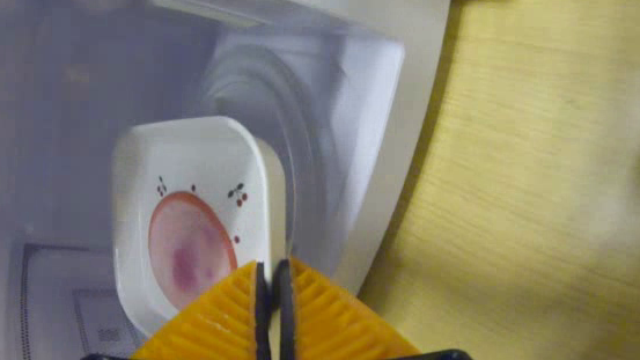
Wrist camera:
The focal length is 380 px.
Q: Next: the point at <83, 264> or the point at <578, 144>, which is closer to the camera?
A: The point at <578, 144>.
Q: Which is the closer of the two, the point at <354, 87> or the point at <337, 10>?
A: The point at <337, 10>.
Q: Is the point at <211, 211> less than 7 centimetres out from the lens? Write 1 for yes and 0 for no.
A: 0
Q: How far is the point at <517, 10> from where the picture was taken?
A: 15.3 centimetres.
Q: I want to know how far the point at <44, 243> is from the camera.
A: 37.5 centimetres.
